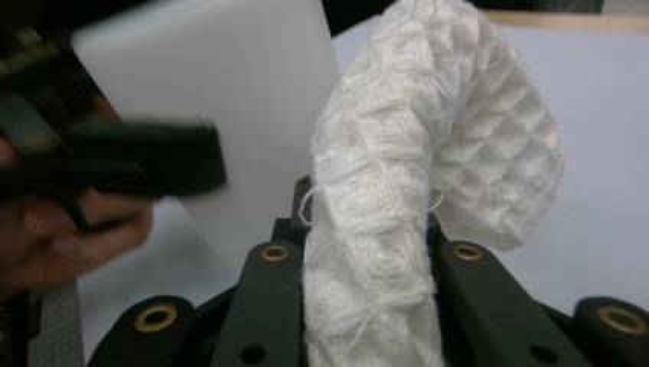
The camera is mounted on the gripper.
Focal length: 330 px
the cloth near (437, 130) distance from viewpoint:
81 millimetres
pixel (562, 224) z-depth:
192 millimetres
range pixel (562, 224) to the cloth near (437, 130):
161 millimetres
camera-to-pixel (499, 153) distance:
113 millimetres
